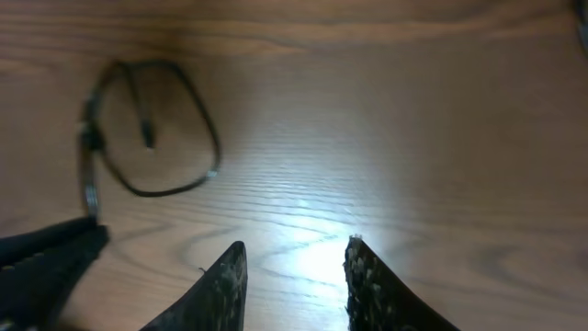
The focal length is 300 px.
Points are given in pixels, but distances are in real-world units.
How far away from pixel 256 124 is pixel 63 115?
0.236m

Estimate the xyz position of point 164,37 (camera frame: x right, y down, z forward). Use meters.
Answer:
(-0.124, -0.124, 0.290)

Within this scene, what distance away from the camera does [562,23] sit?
0.722 ft

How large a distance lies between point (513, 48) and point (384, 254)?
0.692ft

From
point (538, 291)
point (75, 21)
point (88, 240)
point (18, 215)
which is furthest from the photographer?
point (18, 215)

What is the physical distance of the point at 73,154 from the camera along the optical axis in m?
0.355

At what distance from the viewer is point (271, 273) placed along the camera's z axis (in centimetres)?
33.9

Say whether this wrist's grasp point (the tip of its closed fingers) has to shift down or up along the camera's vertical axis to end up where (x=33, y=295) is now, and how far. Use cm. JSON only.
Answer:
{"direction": "down", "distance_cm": 3.8}

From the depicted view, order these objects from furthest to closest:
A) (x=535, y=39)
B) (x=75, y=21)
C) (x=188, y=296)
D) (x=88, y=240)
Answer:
(x=75, y=21) → (x=535, y=39) → (x=88, y=240) → (x=188, y=296)

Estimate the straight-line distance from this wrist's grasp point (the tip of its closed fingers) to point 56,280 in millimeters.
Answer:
164

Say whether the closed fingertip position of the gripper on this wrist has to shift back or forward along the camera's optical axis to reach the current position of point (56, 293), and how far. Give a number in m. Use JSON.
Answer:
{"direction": "forward", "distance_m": 0.084}

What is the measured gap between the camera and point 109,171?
350mm

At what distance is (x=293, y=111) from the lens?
28.2 centimetres

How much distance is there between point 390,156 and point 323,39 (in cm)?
12.1

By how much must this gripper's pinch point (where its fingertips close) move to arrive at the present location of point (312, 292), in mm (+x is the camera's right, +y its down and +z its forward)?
(24, 110, 239)

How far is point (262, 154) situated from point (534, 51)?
242 mm

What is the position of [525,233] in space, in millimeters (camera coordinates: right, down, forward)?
(212, 63, 266)

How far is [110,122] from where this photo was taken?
0.331 meters

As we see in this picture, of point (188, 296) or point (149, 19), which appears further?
point (149, 19)

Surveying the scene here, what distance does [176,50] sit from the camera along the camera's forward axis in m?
0.291

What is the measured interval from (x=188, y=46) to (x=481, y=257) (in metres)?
0.346

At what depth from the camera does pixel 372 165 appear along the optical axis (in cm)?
28.0

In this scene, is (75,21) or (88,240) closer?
(88,240)

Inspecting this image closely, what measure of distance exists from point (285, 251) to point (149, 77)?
0.763 ft

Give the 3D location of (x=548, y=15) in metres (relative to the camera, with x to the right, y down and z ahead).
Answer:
(0.192, -0.111, 0.221)

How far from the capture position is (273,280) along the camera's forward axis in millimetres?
342
